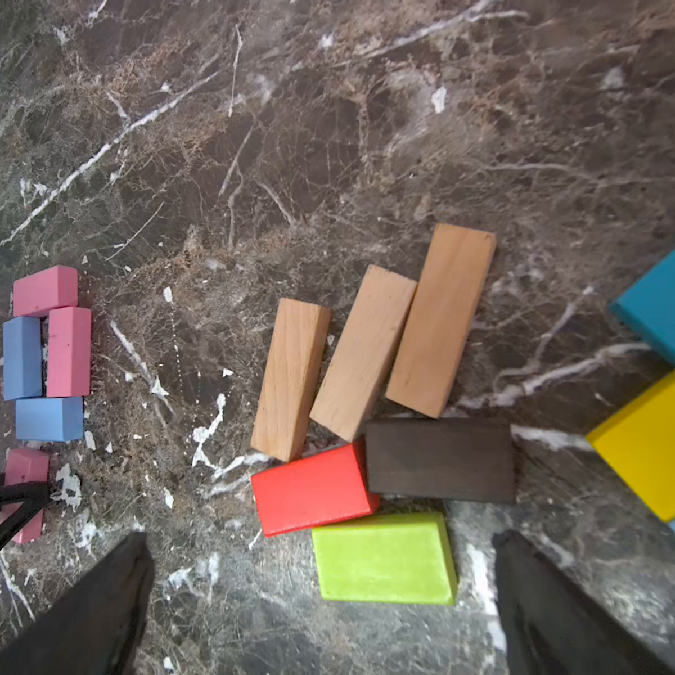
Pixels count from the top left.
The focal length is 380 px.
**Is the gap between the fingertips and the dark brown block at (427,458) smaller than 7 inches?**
yes

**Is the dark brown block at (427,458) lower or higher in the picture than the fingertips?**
higher

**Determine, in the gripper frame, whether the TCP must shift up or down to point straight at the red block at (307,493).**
down

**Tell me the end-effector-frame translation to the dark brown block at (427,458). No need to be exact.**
right: 2 inches, then down: 1 inch, then forward: 2 inches

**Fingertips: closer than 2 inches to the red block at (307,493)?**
no

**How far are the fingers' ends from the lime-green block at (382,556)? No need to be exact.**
~3 inches

